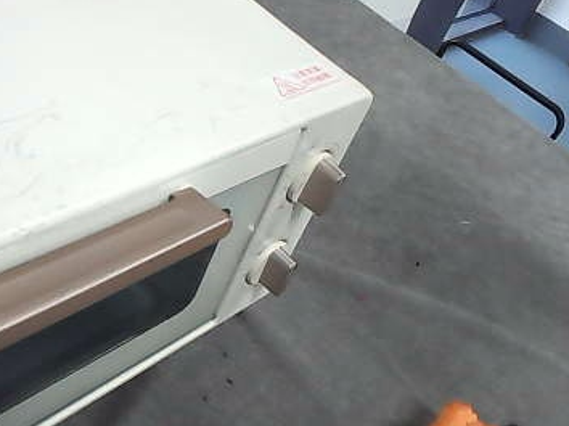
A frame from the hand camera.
(1) Can you measure the spot at (x=251, y=415) to the handle at (x=69, y=277) (meters)?
Solution: 0.255
(2) Distance of the spot at (x=266, y=306) relative to the spot at (x=314, y=44) (meters)?
Solution: 0.469
(3) How far from the spot at (x=241, y=12) is the spot at (x=222, y=139) (meters)?
Solution: 0.128
(4) How far off is the handle at (x=69, y=277) from whoever took this picture (meters)?
Solution: 0.264
